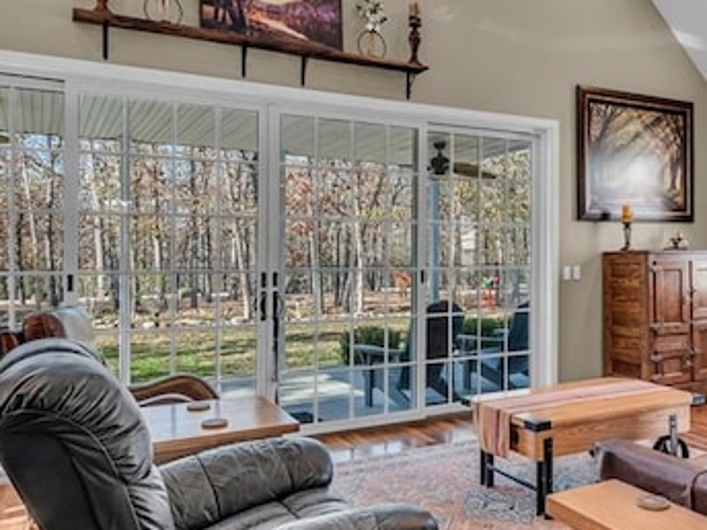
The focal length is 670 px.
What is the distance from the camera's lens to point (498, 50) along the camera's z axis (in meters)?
5.13

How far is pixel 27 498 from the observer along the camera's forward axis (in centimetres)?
138

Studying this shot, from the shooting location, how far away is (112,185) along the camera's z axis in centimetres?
424

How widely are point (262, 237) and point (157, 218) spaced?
643 millimetres

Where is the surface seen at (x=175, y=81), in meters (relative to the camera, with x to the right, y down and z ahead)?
(-1.05, -1.12, 4.30)

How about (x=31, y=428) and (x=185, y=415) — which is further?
(x=185, y=415)

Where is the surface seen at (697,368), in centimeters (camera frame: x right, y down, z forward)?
(283, 85, 516)

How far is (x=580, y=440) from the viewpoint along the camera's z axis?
122 inches

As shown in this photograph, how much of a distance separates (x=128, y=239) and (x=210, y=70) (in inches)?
45.4

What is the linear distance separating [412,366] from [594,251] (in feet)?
6.23

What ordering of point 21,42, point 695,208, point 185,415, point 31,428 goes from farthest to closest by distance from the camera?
1. point 695,208
2. point 21,42
3. point 185,415
4. point 31,428

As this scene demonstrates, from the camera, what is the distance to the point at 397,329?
4.95m

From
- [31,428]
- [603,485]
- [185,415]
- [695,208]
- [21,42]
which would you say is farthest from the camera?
[695,208]

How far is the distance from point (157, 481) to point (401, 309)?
352cm

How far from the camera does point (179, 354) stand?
440cm

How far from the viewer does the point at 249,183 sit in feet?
14.9

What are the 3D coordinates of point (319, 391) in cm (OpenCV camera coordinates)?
(-22, 88, 474)

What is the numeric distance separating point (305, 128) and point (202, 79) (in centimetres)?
73

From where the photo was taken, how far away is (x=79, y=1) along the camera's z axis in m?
4.08

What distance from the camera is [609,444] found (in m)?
2.20

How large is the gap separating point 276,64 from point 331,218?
3.51 ft

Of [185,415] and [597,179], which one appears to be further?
[597,179]
